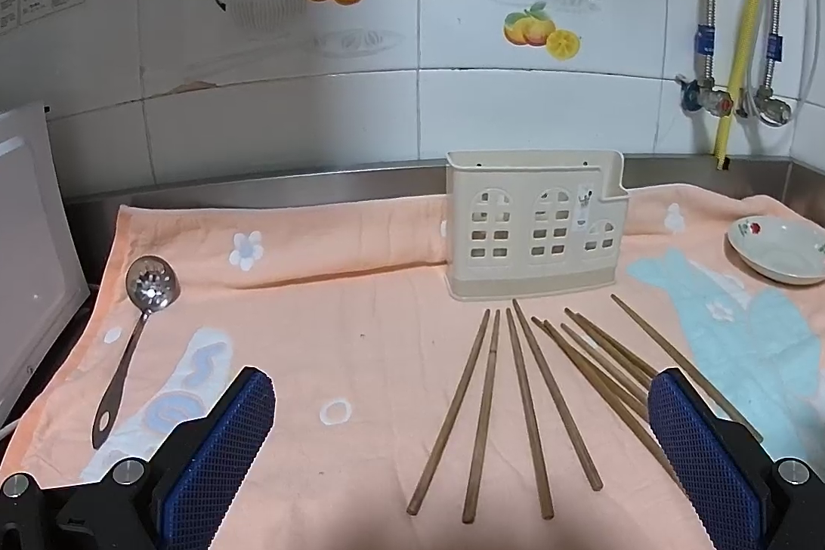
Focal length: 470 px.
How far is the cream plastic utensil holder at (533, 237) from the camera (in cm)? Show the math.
Actual span ≈ 15.4 cm
Edges: (537, 150), (537, 294)
Apparent span = 294 - 150 = 144 px
Depth = focal length × actual span / apparent span = 470 × 15.4 / 144 = 50.3 cm
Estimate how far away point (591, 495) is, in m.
0.26
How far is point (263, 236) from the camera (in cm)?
49.5
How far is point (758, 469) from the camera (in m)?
0.06
